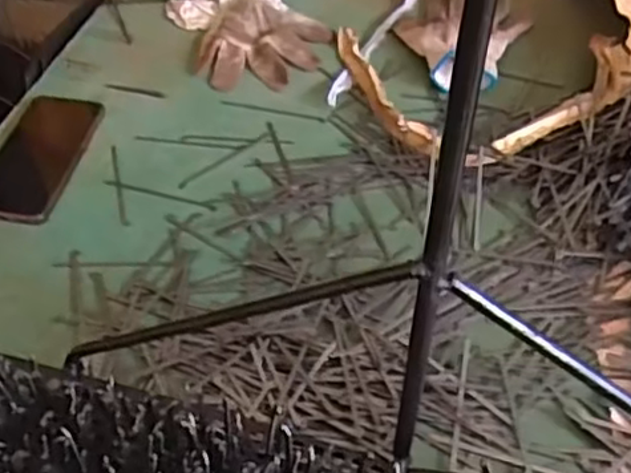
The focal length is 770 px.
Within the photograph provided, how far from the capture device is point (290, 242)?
653 millimetres

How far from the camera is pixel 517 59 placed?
82.2cm

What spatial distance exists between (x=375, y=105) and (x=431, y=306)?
0.44 metres

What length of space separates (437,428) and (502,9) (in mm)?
551

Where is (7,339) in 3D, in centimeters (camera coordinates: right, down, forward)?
(-23.7, 7.9, 58.6)

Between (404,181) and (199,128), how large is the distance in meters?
0.21

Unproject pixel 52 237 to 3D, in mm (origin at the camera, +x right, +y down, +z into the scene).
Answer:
(-230, 1, 665)

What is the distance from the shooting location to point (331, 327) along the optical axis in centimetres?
58.4

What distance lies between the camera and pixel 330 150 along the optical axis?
2.425 feet

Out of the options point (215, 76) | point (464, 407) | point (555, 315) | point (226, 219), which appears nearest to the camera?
point (464, 407)

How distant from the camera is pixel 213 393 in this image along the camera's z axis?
546 mm

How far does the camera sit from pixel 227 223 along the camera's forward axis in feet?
2.21

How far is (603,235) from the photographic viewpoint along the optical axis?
2.113ft

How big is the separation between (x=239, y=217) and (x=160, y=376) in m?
0.17

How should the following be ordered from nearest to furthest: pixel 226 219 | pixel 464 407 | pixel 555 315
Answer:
pixel 464 407
pixel 555 315
pixel 226 219

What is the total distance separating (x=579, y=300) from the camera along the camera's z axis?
61.8cm

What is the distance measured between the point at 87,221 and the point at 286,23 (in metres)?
0.34

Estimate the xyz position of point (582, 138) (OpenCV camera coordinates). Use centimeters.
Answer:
(24.6, -9.0, 71.5)

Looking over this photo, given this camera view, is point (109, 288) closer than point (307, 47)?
Yes

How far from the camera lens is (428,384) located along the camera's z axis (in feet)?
1.80

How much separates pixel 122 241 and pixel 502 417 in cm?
34.2

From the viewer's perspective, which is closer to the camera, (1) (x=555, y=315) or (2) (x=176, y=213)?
(1) (x=555, y=315)

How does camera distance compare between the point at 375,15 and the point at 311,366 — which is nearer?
the point at 311,366
